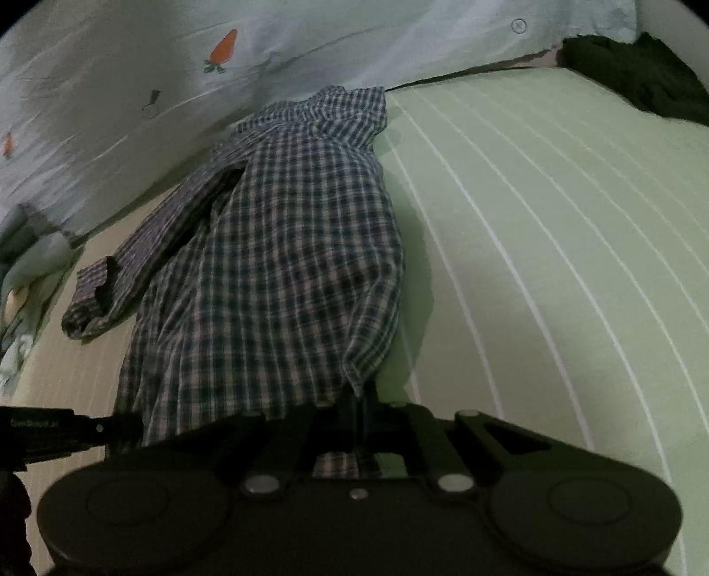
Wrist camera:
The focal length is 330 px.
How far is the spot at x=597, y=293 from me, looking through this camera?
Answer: approximately 15.7 centimeters
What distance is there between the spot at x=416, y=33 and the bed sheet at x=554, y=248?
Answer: approximately 39.2 centimeters
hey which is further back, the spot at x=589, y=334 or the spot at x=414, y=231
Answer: the spot at x=414, y=231
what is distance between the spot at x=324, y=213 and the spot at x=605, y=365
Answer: approximately 19.6 centimeters
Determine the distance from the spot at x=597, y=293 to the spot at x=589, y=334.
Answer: approximately 2.9 centimeters
